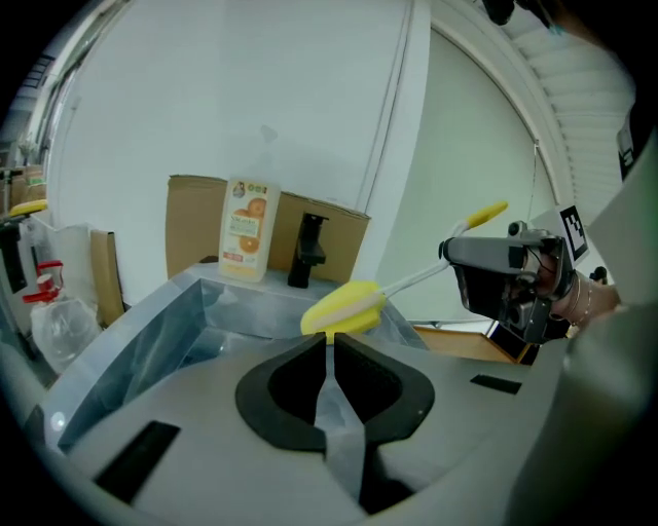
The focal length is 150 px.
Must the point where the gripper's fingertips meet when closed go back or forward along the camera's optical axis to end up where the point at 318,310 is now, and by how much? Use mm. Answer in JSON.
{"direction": "forward", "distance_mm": 52}

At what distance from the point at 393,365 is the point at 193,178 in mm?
579

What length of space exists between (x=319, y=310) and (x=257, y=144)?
0.470 meters

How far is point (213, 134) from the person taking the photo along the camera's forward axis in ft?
1.051

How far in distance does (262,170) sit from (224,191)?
122 mm

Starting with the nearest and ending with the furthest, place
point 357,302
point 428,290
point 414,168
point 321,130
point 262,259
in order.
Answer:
point 357,302 → point 262,259 → point 321,130 → point 414,168 → point 428,290

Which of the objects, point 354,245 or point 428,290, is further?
point 428,290

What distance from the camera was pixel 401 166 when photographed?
420 mm

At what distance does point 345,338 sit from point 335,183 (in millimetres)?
431

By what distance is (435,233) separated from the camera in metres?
0.744

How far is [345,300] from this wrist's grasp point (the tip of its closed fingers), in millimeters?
51

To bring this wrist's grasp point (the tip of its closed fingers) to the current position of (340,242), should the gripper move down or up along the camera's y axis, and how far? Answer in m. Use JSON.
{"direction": "up", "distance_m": 0.103}

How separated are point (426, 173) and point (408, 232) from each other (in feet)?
1.041

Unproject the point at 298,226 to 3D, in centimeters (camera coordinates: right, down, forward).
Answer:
(-7.8, -9.1, 41.0)

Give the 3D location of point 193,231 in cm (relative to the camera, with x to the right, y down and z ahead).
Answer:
(-40.3, -8.6, 38.0)

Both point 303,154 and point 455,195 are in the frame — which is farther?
point 455,195

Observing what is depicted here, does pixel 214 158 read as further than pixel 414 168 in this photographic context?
No

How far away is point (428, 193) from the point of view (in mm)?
670

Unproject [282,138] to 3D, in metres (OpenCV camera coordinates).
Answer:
(-0.128, -0.345, 0.363)

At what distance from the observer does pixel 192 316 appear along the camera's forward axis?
254 mm

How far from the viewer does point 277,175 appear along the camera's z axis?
1.292 ft

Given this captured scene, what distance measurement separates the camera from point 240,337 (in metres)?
0.320

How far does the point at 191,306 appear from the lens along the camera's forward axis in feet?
0.819

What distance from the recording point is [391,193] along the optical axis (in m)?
0.440

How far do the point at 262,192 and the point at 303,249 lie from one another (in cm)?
13.2

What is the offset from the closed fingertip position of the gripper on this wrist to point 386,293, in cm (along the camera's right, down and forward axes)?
(5.3, -1.9, 4.4)

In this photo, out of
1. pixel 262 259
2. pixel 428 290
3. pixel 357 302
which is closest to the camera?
pixel 357 302
